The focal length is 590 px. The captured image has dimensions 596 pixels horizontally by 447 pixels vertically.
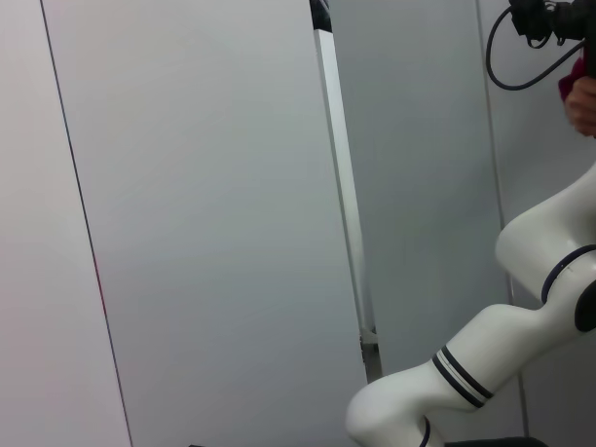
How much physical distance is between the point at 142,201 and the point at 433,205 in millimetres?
767

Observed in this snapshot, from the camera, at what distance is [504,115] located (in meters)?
1.316

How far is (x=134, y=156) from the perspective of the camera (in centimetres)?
89.6

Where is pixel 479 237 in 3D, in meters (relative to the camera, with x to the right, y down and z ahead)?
(0.419, 0.032, 1.385)

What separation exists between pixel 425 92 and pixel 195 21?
0.692m

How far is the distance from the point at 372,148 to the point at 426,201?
0.186 meters

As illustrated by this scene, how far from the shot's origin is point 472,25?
132.4 cm

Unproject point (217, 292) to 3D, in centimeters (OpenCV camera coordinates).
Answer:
(-12.4, 10.7, 91.5)

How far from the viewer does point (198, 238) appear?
90.6cm

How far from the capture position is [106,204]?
0.909 metres

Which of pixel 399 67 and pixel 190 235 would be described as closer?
pixel 190 235

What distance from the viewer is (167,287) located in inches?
36.26

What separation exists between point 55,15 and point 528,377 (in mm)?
1215

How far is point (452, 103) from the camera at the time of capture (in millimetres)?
1368

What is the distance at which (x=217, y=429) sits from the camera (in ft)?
3.109

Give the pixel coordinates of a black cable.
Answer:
(488, 56)

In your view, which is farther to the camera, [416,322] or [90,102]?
[416,322]
